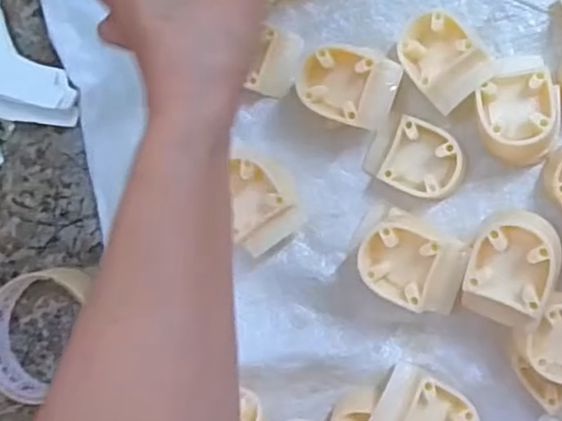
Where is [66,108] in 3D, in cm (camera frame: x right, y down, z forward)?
(-14.5, -7.3, 45.0)

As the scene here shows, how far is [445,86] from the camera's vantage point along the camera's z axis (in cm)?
35.9

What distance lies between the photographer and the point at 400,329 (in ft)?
1.36

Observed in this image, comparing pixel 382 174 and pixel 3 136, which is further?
pixel 3 136

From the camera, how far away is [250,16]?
0.27m

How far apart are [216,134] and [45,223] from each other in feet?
0.83

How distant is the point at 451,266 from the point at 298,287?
10.8 centimetres

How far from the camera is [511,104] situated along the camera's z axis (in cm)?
35.9

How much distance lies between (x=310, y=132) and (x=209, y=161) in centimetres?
15.9

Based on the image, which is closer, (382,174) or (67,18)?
(382,174)

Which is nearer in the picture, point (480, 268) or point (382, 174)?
point (480, 268)

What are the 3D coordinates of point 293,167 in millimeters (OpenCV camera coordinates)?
(10, -31, 428)

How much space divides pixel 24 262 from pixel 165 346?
0.880 feet

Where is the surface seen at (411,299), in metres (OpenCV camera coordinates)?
(0.078, 0.051, 0.367)

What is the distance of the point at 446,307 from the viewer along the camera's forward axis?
370mm

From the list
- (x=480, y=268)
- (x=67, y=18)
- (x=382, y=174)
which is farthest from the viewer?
(x=67, y=18)

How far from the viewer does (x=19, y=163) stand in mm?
480

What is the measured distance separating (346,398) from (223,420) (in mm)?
171

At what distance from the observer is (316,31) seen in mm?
411

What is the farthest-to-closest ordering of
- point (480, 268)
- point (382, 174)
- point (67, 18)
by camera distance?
point (67, 18)
point (382, 174)
point (480, 268)

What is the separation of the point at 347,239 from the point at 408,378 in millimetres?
94

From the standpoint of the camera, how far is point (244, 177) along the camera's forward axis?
396mm

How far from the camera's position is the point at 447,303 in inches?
14.55
